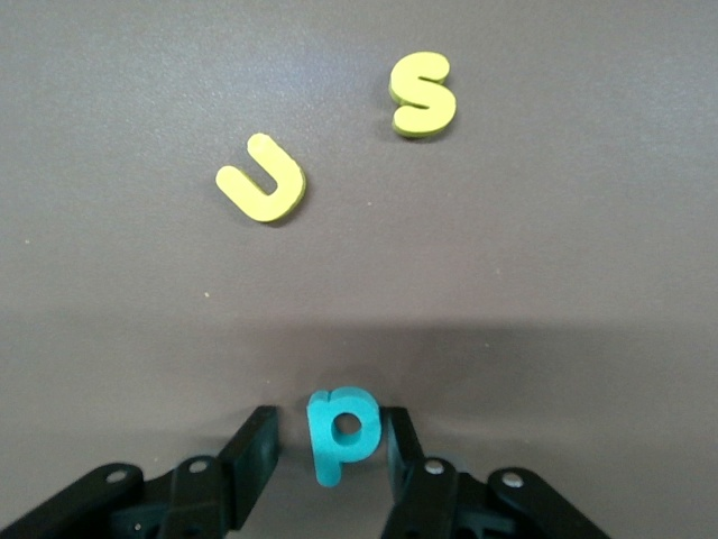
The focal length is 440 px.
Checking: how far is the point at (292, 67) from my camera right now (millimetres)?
About 143 millimetres

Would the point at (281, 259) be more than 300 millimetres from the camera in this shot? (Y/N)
N

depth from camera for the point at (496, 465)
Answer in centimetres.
About 15.7 centimetres

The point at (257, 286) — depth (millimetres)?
About 150 millimetres

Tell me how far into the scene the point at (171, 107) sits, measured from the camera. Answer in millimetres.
About 144 millimetres

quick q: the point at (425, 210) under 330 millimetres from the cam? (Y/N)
Y

